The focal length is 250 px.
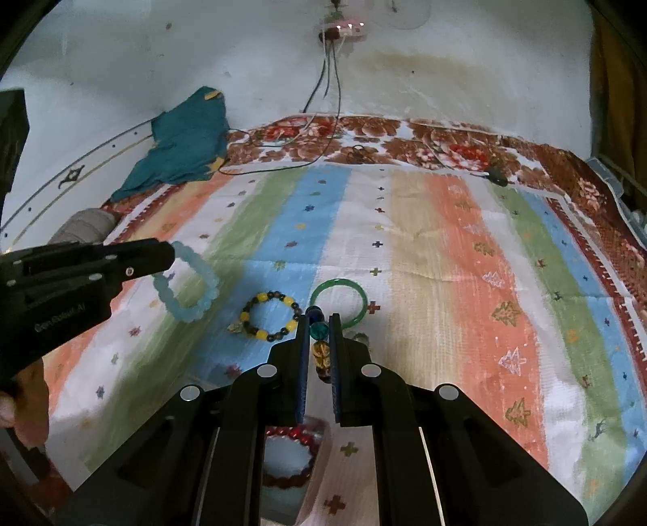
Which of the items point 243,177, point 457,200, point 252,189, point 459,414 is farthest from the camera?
point 243,177

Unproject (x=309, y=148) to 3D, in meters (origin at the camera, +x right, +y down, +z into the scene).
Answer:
(-0.044, -0.381, 0.754)

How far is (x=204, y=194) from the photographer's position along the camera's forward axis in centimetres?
60.2

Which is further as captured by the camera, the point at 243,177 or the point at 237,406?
the point at 243,177

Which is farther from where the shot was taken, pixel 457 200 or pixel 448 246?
pixel 457 200

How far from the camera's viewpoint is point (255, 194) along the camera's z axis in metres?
0.559

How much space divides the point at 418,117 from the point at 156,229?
0.931m

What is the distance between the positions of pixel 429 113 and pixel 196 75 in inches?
40.30

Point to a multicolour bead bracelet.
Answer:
[320, 344]

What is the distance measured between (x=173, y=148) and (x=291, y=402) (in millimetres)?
965

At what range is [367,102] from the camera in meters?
0.778

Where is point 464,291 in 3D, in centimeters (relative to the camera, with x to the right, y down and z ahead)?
(19.4, 3.6, 30.0)

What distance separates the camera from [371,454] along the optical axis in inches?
6.78

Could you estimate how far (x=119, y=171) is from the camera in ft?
2.487

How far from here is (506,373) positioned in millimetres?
209

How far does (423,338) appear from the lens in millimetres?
260

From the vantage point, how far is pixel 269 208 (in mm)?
505

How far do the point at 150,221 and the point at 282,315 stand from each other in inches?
19.88

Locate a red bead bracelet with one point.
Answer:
[289, 457]
